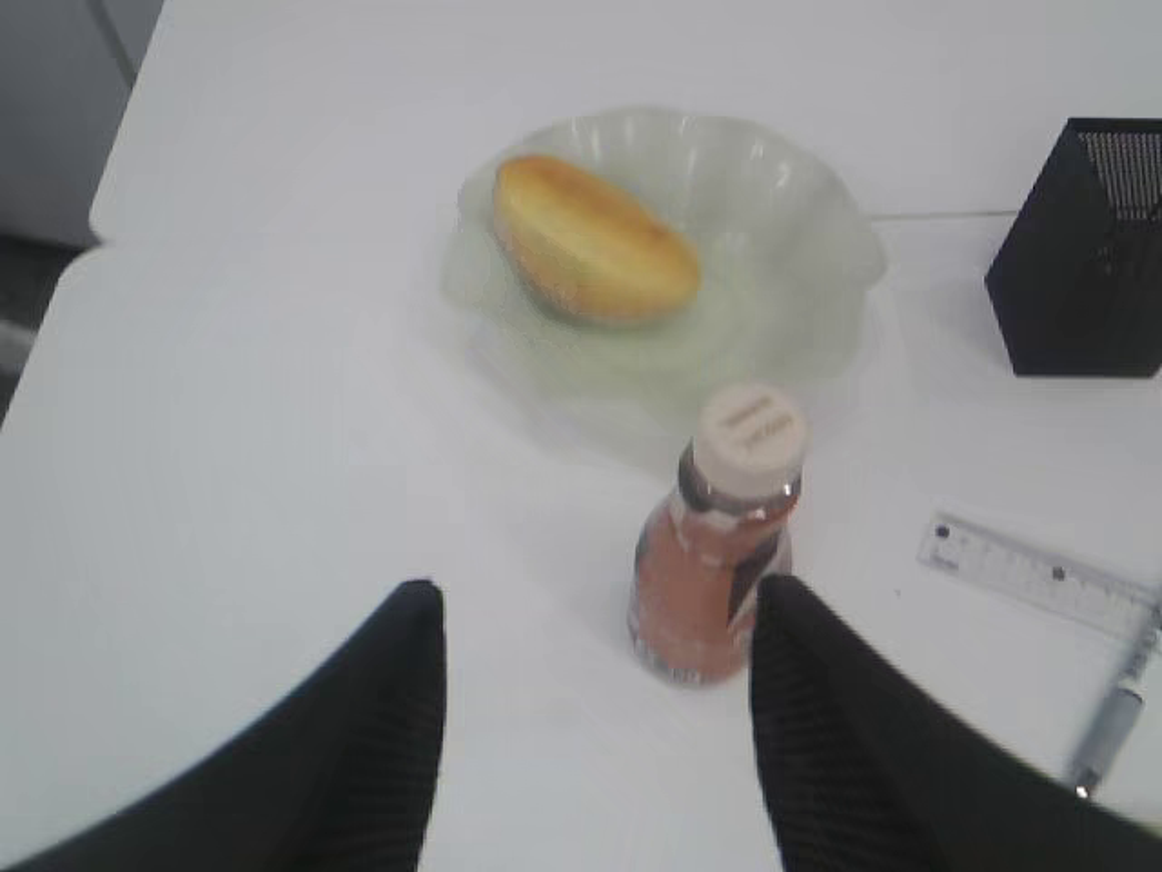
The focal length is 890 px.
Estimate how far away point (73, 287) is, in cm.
50.2
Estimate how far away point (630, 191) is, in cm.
50.1
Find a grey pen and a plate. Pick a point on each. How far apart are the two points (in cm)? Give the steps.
Grey pen: pixel (1122, 703), depth ≈ 36.3 cm
Plate: pixel (788, 249), depth ≈ 48.2 cm
Gap in the image plane ≈ 23.1 cm
Depth gap = 48.2 − 36.3 = 11.9 cm
Straight-line distance = √(gap in the image plane² + depth gap²) = √(23.1² + 11.9²) = 26.0 cm
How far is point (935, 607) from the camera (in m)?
0.394
